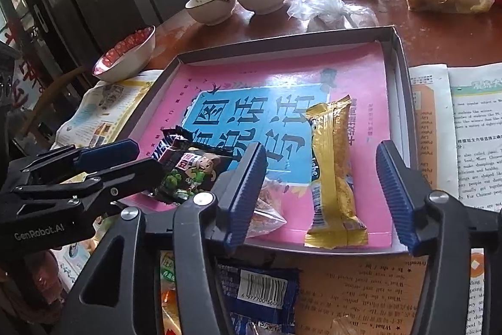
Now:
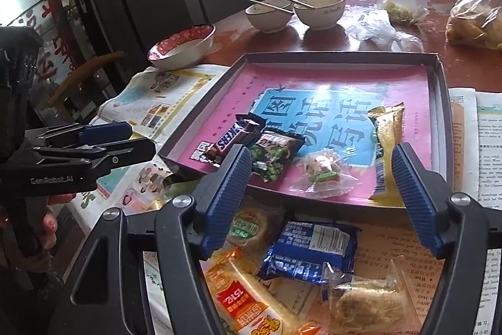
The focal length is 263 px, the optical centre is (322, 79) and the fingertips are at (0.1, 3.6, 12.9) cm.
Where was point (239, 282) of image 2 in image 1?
[172, 330]
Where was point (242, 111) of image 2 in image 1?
[171, 124]
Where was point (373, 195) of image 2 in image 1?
[311, 229]
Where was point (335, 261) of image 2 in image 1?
[268, 315]
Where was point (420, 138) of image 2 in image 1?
[375, 140]
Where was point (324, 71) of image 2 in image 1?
[263, 62]
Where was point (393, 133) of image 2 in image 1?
[331, 143]
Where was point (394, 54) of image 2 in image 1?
[341, 32]
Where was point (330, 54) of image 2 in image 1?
[267, 42]
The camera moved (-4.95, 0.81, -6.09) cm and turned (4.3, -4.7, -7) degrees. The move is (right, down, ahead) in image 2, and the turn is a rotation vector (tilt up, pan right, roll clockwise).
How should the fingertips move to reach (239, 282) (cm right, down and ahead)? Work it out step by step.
Same point in image 1: (172, 330)
Lens distortion: too large to triangulate
Depth ≈ 14.7 cm
Right of the camera ≈ -6.3 cm
Down from the camera ≈ 15.2 cm
From the fingertips = (right, down, depth) − fingertips = (-6.3, 15.2, 14.7) − (0.1, 3.6, 12.9) = (-6.4, 11.6, 1.8) cm
Would the fingertips close on that exact spot? no
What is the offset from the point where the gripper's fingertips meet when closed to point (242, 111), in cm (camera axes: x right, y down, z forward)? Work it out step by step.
Same point in image 1: (171, 124)
Lens distortion: too large to triangulate
Depth ≈ 34.4 cm
Right of the camera ≈ -11.0 cm
Down from the camera ≈ 4.4 cm
From the fingertips = (right, down, depth) − fingertips = (-11.0, 4.4, 34.4) − (0.1, 3.6, 12.9) = (-11.1, 0.8, 21.5) cm
Would the fingertips close on that exact spot? no
